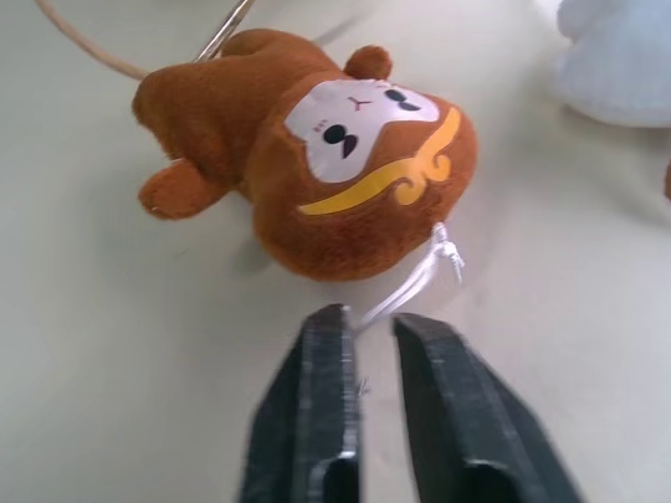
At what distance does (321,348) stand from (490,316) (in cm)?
9.7

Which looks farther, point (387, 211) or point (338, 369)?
point (387, 211)

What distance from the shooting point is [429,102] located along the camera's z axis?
0.150 meters

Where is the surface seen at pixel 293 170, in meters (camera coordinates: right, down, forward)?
(-0.012, -0.023, 0.141)

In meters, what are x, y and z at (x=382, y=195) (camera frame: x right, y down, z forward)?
(0.013, -0.015, 0.134)

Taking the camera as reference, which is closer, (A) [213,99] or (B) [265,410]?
(B) [265,410]

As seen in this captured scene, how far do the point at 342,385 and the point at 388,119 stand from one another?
9.2 centimetres

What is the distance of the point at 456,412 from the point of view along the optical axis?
0.066m

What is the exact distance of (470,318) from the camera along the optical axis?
0.159m

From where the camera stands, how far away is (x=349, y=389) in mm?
69

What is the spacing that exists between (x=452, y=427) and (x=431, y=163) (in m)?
0.090

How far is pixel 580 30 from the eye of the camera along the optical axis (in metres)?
0.180

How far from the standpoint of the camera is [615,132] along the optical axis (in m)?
0.190

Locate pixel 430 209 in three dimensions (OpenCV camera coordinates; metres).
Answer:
(0.027, -0.012, 0.140)

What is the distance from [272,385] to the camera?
7.2cm

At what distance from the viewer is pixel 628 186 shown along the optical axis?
0.179 m

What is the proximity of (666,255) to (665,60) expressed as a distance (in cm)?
6.4

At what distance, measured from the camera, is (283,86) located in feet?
0.510

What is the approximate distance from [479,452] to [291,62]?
0.441 feet

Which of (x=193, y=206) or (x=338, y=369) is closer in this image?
(x=338, y=369)
